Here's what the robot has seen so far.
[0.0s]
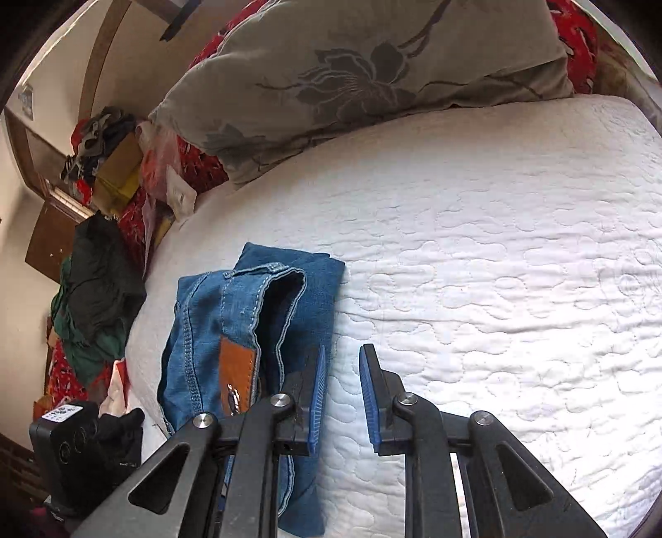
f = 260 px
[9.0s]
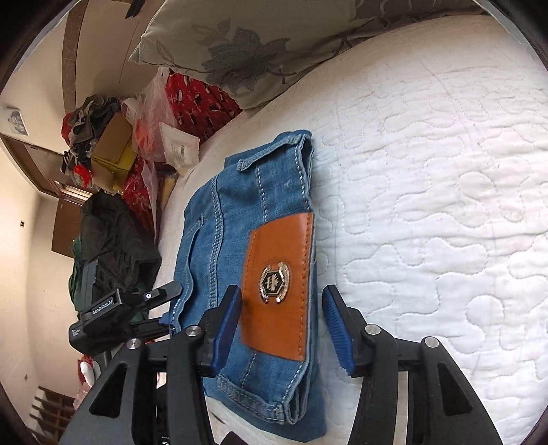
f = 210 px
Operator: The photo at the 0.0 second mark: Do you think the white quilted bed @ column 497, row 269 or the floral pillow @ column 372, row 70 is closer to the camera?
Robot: The white quilted bed.
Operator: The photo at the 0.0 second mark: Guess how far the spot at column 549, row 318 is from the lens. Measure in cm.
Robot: 11.6 centimeters.
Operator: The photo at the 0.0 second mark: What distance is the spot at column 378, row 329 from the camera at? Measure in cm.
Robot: 18.2 centimeters.
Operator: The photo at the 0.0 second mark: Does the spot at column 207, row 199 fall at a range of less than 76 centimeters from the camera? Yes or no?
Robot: Yes.
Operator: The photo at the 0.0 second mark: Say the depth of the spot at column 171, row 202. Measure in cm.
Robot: 66.9 centimeters.
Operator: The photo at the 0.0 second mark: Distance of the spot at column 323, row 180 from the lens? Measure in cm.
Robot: 29.5 centimeters.
